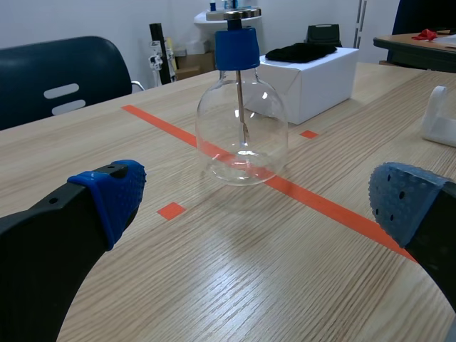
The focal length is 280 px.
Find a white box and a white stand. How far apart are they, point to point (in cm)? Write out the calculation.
White box: at (311, 87), depth ≈ 38.5 cm
White stand: at (437, 127), depth ≈ 33.5 cm
Difference across the image ≈ 15.4 cm
Depth difference = 38.5 - 33.5 = 5.0 cm
Total distance = sqrt(difference across the image^2 + depth difference^2) = sqrt(15.4^2 + 5.0^2) = 16.2 cm
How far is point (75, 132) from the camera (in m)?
0.432
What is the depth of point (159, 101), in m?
0.528
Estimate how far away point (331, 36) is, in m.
2.298
